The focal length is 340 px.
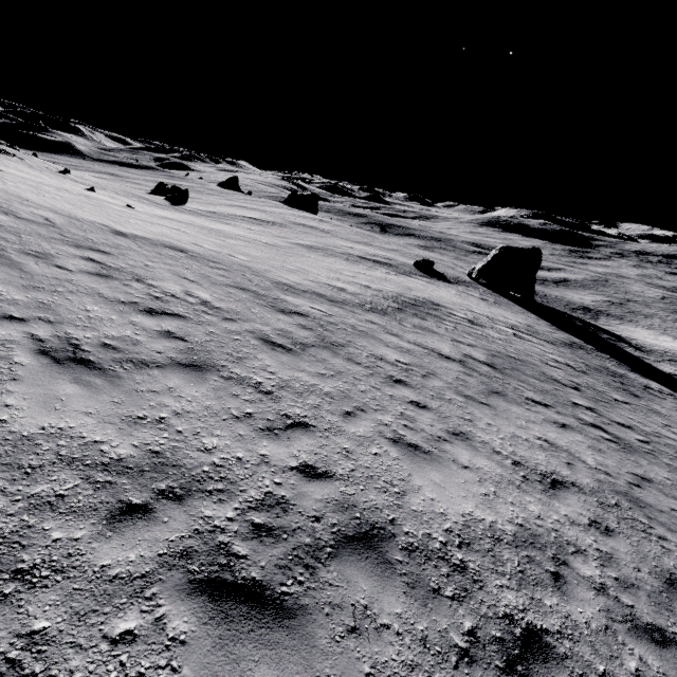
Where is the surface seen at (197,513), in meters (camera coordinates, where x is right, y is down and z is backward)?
(-1.61, 2.00, -3.86)

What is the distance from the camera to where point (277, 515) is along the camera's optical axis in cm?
427

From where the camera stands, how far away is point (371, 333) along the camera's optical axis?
1211 cm

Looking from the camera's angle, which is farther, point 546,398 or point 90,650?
point 546,398

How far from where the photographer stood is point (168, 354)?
6367 mm

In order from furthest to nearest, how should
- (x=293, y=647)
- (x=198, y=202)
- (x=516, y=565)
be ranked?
(x=198, y=202), (x=516, y=565), (x=293, y=647)

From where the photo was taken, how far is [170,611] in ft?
9.79

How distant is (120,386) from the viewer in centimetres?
510

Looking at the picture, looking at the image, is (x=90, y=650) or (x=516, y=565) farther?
(x=516, y=565)

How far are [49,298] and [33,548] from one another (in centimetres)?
511

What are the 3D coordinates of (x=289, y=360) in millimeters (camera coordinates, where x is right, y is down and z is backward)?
(-1175, 518, -8086)

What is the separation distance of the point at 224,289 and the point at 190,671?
377 inches

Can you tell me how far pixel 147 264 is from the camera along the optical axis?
10.3 metres

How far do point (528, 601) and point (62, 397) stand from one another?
6790mm

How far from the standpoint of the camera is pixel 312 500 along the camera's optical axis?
4.66m

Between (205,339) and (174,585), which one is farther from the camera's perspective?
(205,339)

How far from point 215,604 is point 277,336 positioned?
21.2 feet

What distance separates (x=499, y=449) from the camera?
794 cm

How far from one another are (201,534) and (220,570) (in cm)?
44

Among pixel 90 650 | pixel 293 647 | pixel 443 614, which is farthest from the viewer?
pixel 443 614

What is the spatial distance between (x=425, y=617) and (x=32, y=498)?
4.34 metres

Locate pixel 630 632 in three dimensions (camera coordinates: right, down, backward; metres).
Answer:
(4.08, 4.10, -4.72)

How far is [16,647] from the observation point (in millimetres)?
2438
